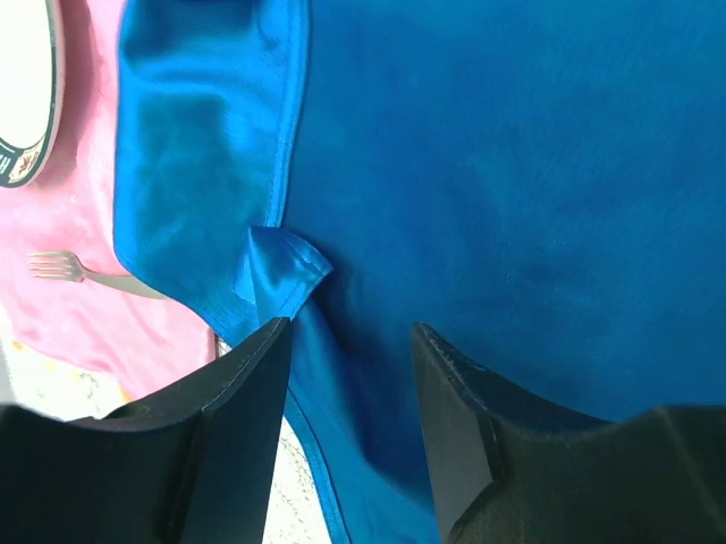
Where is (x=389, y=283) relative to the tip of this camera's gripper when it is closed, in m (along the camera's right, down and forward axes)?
(0.015, -0.015, 0.028)

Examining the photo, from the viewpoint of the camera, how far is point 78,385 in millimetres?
376

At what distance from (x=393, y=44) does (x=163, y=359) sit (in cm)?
21.7

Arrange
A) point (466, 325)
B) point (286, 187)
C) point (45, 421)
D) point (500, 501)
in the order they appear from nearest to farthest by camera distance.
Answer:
point (45, 421) < point (500, 501) < point (466, 325) < point (286, 187)

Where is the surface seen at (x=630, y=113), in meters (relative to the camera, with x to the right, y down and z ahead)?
(0.076, -0.045, 0.121)

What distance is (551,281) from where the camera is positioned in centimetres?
14.3

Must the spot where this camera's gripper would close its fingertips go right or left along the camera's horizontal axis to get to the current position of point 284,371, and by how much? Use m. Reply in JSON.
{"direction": "left", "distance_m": 0.020}

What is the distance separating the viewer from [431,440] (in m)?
0.112

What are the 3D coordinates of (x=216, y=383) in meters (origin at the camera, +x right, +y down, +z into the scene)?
(-0.027, 0.021, 0.088)

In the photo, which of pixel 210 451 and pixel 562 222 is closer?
pixel 210 451

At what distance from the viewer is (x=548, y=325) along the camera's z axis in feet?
0.484

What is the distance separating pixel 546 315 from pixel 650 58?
7.8 centimetres

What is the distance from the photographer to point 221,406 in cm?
7.6

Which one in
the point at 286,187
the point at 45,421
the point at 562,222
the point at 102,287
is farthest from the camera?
the point at 102,287

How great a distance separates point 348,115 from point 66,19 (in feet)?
0.586

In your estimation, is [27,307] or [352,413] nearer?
[352,413]

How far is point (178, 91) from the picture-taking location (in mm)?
177

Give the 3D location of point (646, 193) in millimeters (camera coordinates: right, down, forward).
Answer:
(82, -23, 124)

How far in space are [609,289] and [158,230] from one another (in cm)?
18.7

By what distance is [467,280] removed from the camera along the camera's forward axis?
0.159 meters

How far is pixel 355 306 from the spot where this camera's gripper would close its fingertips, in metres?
0.039

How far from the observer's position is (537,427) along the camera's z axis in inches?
2.45

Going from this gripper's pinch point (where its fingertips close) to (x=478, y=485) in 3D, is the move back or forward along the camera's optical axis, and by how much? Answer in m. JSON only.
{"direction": "back", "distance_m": 0.079}

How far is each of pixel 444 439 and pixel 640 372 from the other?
3.15 inches

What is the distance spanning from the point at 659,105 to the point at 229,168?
0.154m

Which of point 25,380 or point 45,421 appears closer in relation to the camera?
point 45,421

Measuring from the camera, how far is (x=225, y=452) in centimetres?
7.7
